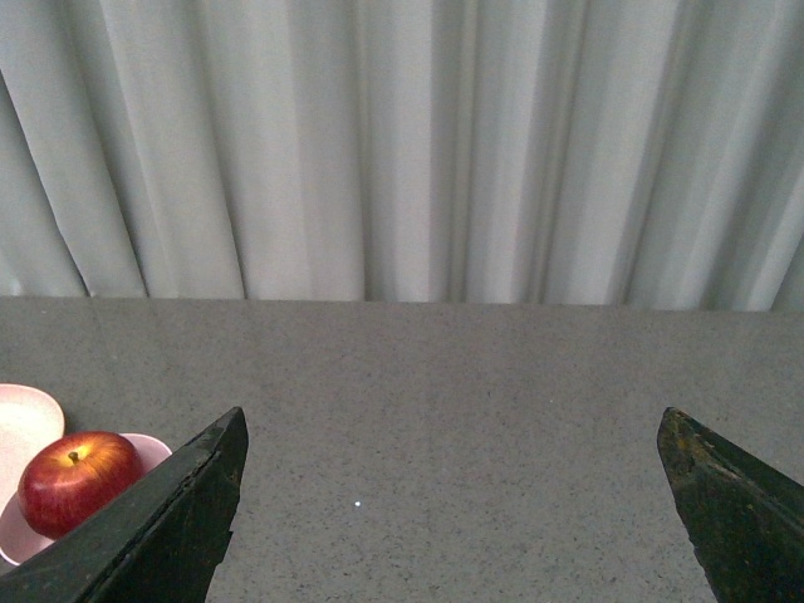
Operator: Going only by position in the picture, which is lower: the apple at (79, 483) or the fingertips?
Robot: the apple at (79, 483)
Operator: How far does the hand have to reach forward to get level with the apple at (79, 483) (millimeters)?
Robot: 162 mm
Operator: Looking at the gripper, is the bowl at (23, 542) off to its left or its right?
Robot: left
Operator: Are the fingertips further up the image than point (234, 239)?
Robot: no
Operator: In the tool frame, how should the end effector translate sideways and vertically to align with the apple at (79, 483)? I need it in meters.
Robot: 0.234 m to the left, 0.210 m down
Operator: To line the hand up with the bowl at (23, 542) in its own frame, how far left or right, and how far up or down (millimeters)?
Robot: 288 mm to the left, 264 mm down
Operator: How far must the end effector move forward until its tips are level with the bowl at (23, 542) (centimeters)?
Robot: 15.3 cm
